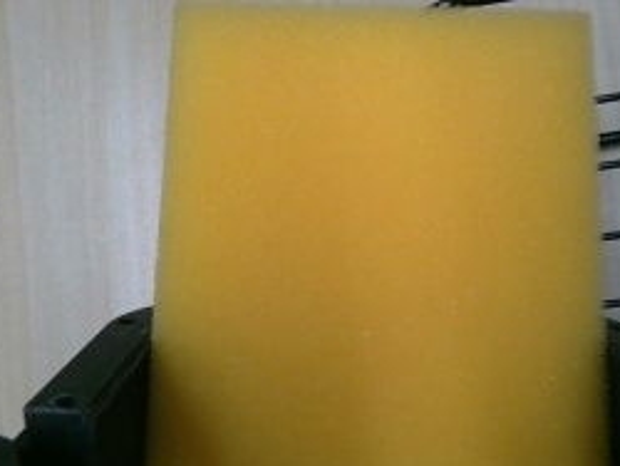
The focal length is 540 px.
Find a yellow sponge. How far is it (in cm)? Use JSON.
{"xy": [378, 452], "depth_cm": 6.6}
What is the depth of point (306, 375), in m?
0.07
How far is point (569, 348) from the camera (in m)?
0.07
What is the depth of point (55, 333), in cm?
18.6
